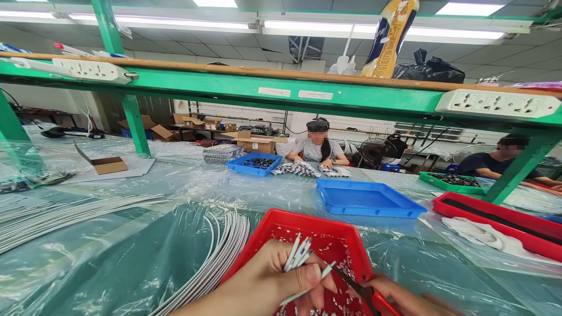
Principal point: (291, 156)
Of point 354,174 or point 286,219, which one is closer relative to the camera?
point 286,219

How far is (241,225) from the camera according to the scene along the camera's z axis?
39.2cm

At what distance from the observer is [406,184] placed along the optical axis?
0.867 m

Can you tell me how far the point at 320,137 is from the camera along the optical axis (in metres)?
1.086

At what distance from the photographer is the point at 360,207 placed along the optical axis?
19.32 inches

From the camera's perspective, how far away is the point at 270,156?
42.51 inches

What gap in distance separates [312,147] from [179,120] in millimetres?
3262

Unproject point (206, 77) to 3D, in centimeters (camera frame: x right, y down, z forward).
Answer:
(-20.0, -24.7, 32.2)

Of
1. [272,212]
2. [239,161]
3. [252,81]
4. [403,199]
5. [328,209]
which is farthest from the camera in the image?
[239,161]

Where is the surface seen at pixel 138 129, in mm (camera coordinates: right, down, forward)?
(-840, -202, 751)

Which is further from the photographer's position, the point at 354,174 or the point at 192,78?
the point at 354,174

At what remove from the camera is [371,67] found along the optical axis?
0.967 ft

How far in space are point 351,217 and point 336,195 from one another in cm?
17.2

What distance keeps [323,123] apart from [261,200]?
0.780 m

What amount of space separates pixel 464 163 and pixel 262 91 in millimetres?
2180

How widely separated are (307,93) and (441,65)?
0.333m

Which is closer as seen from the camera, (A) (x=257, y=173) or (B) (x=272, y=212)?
(B) (x=272, y=212)

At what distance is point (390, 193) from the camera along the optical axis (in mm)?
675

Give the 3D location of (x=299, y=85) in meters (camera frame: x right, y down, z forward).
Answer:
(0.018, -0.212, 0.305)

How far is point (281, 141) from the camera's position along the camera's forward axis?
1367 millimetres

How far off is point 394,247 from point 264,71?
66.2cm

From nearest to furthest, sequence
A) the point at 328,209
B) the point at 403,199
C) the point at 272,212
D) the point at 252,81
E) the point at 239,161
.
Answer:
the point at 252,81 → the point at 272,212 → the point at 328,209 → the point at 403,199 → the point at 239,161

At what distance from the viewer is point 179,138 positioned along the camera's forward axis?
120.67 inches
